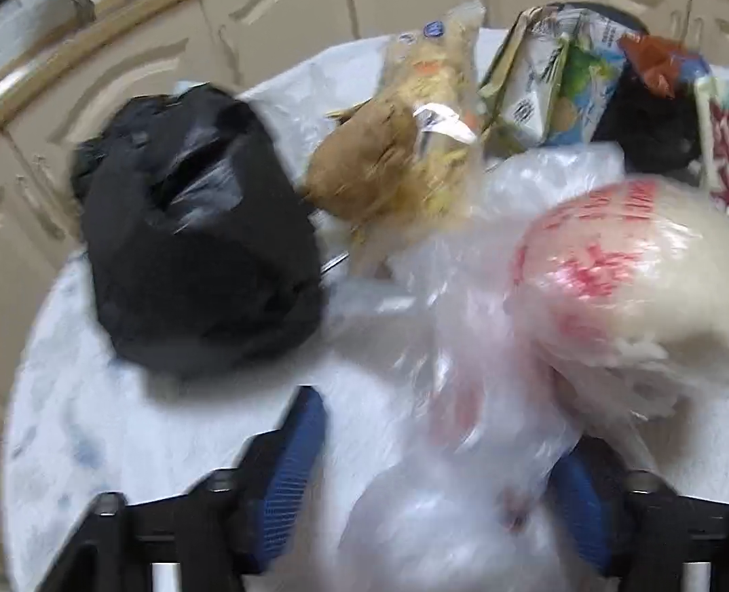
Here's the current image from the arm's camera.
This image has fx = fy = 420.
The carton near column 536, row 87 to the spot at column 314, row 49, how far (inches)? Reply in plain English.
That's roughly 36.5 inches.
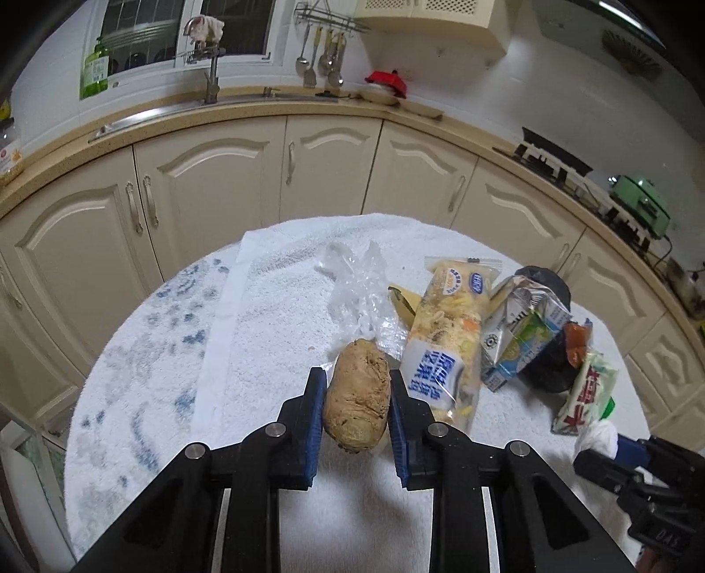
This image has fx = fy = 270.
The yellow snack bag near column 445, row 335 to the white towel-covered round table near column 265, row 335, how far (inches)? Reply in plain English.
That's roughly 4.9 inches.
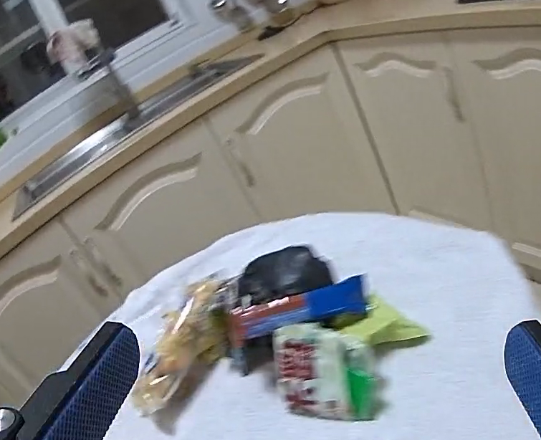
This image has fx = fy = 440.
The spot at column 441, row 193 to the blue wrapper near column 300, row 307, how far (inches)? Reply in plain English.
That's roughly 39.1 inches.
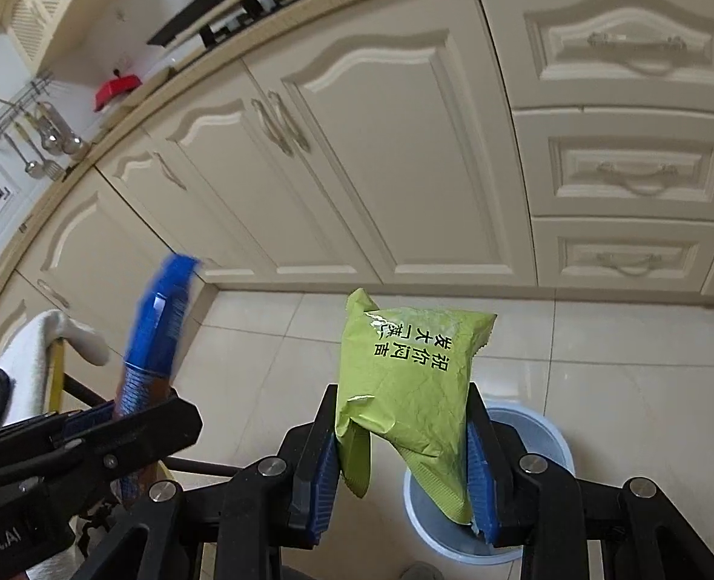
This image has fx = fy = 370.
The green packet near column 412, row 385 to the spot at column 324, row 315, how far (inches)? Reply in plain English.
That's roughly 41.5 inches.
